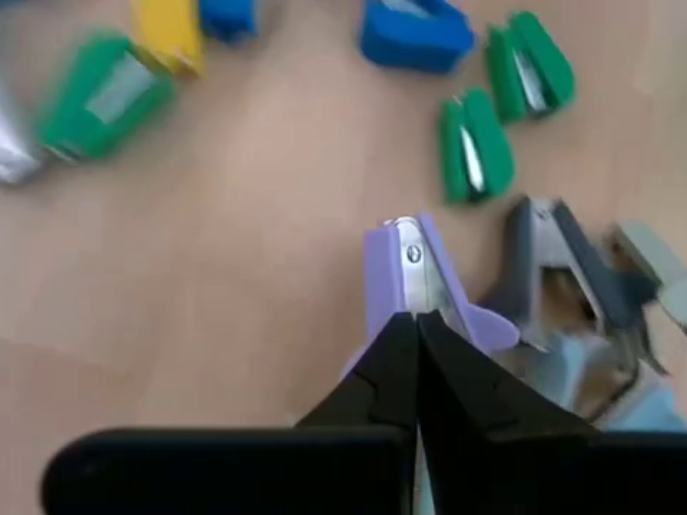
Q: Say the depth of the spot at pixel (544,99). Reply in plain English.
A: It's roughly 0.166 meters from the lens.
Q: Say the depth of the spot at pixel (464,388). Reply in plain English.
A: It's roughly 0.068 meters from the lens.
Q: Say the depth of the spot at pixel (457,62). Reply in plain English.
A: It's roughly 0.165 meters from the lens.
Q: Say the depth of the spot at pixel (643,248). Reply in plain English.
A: It's roughly 0.157 meters from the lens.
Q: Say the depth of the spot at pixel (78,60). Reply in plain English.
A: It's roughly 0.137 meters from the lens.
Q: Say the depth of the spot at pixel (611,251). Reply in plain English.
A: It's roughly 0.170 meters from the lens.
